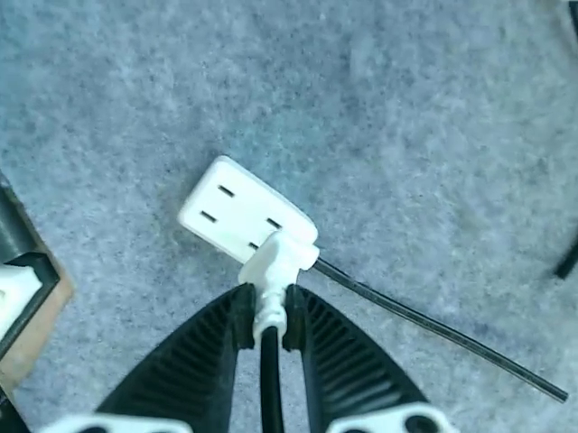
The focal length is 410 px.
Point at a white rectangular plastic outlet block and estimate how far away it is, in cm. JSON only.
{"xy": [231, 209], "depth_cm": 16.1}
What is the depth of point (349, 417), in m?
0.079
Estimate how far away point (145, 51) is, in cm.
15.8
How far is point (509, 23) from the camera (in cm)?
16.2
